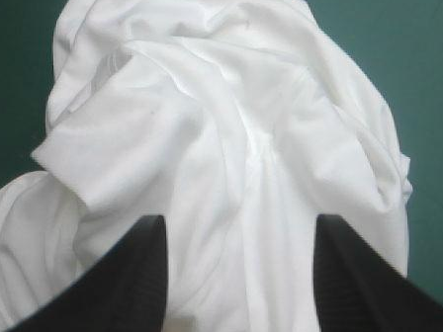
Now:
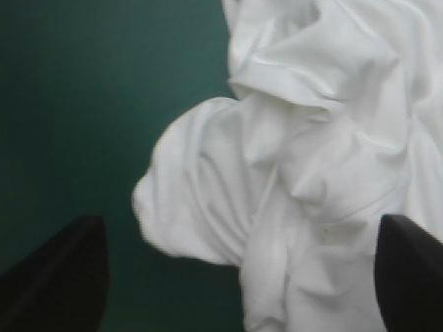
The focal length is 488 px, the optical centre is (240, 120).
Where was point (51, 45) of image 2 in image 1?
out of view
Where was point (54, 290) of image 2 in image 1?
on the gripper
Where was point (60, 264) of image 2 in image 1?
on the gripper
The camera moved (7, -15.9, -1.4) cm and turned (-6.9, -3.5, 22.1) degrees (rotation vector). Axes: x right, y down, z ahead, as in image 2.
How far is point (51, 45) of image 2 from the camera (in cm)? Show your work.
Match in image 1: out of view, so can't triangulate
Depth by eye ≈ 34.8 cm
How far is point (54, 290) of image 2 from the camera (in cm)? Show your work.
Match in image 1: it moves with the camera, so can't triangulate
Depth by eye ≈ 9.0 cm
